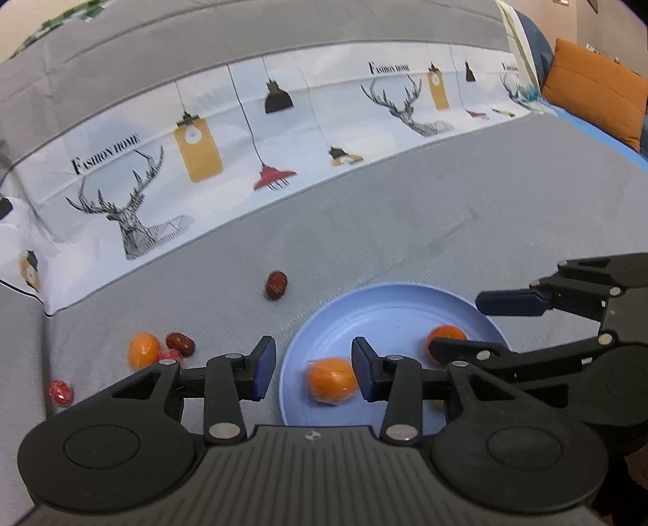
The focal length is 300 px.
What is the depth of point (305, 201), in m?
0.452
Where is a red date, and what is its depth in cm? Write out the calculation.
Location: (276, 284)
Opposite edges: (270, 300), (281, 271)
Apparent size = sqrt((281 - 270)^2 + (300 - 271)^2) = 31 px
True size ≈ 3.4 cm
Depth = focal length * true size / apparent size = 300 * 3.4 / 31 = 32.9 cm
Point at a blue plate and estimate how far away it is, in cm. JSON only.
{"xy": [389, 308], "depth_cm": 29.2}
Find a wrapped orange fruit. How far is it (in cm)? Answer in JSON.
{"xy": [332, 380], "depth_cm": 22.3}
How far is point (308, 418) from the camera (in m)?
0.226
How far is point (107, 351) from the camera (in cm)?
28.8
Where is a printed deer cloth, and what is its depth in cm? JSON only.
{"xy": [203, 162], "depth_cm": 47.5}
